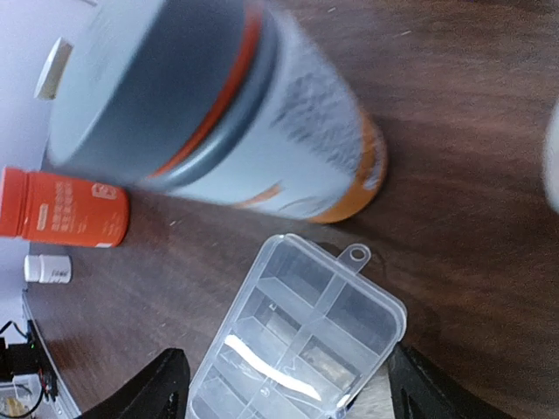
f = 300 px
The real-world distance between the spot at (217, 251) and the spot at (497, 133) is approximately 0.151 metres.
The distance between the lens and the spot at (497, 133) is 0.095 metres.
The z-distance from the camera to the spot at (29, 233) is 0.153 metres.
Looking at the spot at (318, 109) and the spot at (217, 251), what sits nearer the lens is the spot at (318, 109).
Measured from the camera, the spot at (101, 290) is 0.239 metres away.
The picture puts the spot at (347, 308) at a depth of 0.114 metres.
The depth at the spot at (192, 237) is 0.175 metres.
